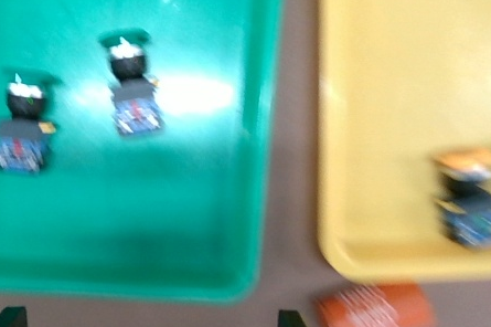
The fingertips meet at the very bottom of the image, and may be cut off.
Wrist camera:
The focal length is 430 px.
Input: Work out how much the end effector should move sideways and vertically to point at the pair together. Give it in mm. Roughly is fine.
Output: Right by 251 millimeters, up by 10 millimeters.
Input: Would a move to the left bring the gripper in line with the orange cylinder? Answer yes or no.
Output: No.
Input: Camera-to-pair together range (mm)? Roughly is fine.
Output: 353 millimeters.
Input: How far past the fingertips, in the pointing direction, is the orange cylinder (mm)? Roughly is fine.
Output: 170 millimeters.
